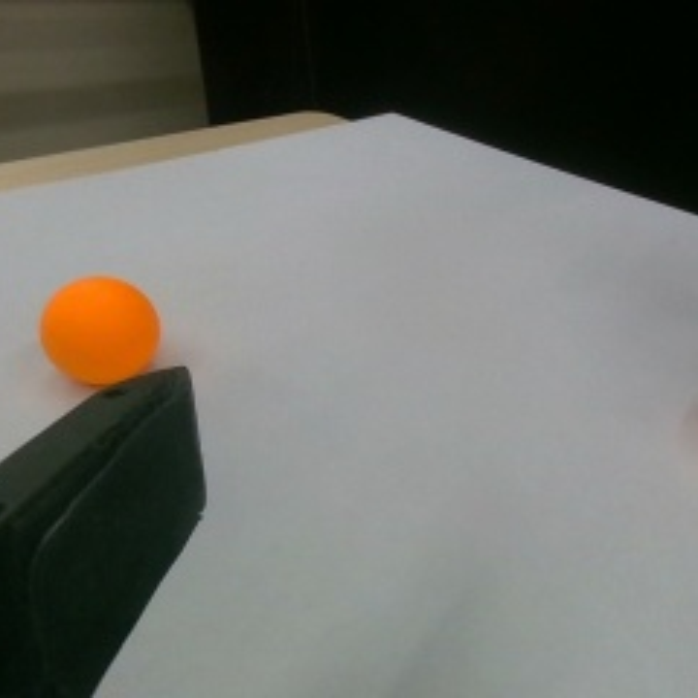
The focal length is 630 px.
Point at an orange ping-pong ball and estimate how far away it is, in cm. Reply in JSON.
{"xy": [97, 315], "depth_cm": 22.2}
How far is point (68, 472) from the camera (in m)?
0.062
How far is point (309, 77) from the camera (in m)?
1.344
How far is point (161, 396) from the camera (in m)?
0.078
